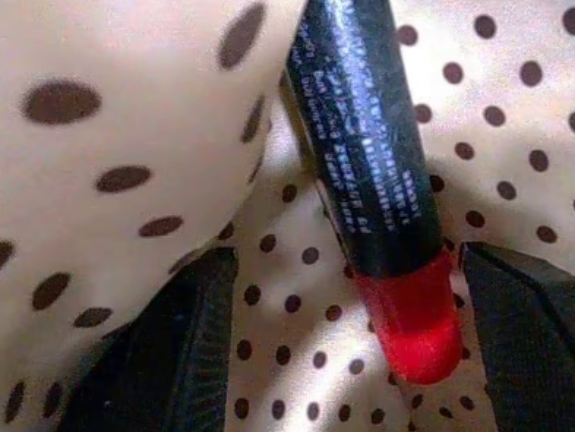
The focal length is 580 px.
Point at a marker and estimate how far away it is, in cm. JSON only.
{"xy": [346, 73], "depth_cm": 9.0}
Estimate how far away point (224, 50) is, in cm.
5.6
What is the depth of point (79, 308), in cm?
6.7
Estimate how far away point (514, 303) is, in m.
0.087
